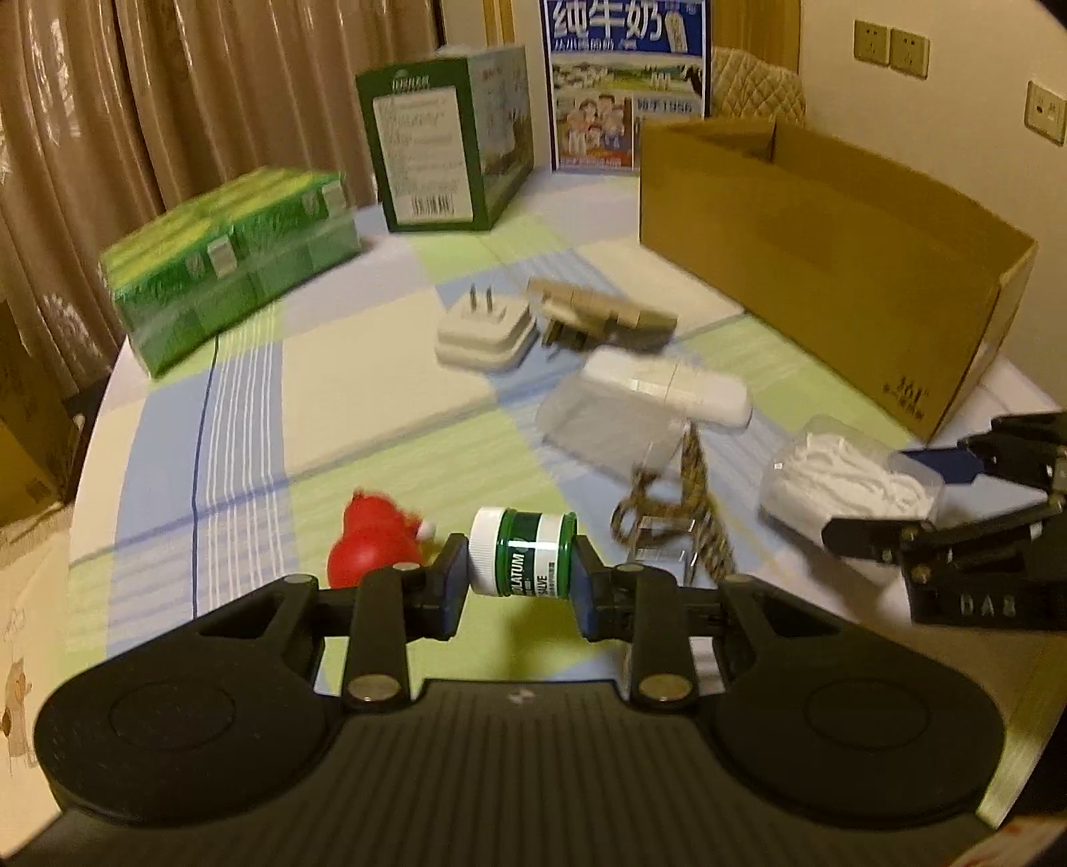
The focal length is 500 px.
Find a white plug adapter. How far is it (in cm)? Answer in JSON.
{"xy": [483, 332], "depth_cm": 33.5}
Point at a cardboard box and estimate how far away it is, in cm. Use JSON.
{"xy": [875, 266], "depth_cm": 24.6}
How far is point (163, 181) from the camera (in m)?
0.951
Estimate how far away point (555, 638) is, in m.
0.208
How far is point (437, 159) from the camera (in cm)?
46.5
